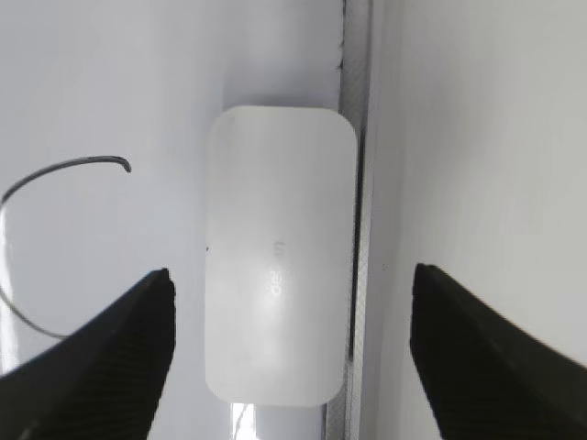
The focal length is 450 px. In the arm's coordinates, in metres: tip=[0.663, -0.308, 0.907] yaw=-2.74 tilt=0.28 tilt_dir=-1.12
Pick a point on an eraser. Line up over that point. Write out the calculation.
Eraser: pixel (280, 258)
Going straight down, the gripper lands at: (290, 231)
Offset right in the picture ≈ -0.004 m
Offset up in the picture ≈ -0.012 m
Picture right, in the arm's axes = (cos(yaw), sin(yaw)) = (cos(-2.74), sin(-2.74)) = (-0.920, -0.391)
Picture up, in the arm's axes = (-sin(yaw), cos(yaw)) = (0.391, -0.920)
Move = offset right · picture right + offset up · picture up = -0.004 · (-0.920, -0.391) + (-0.012) · (0.391, -0.920) = (-0.001, 0.013) m
Goal = tip + move = (0.663, -0.308) + (-0.001, 0.013) = (0.662, -0.295) m
Length of the move = √((-0.001)² + 0.013²) = 0.013 m
Lined up before the move (within 0.02 m)? 0.013 < 0.02, so yes
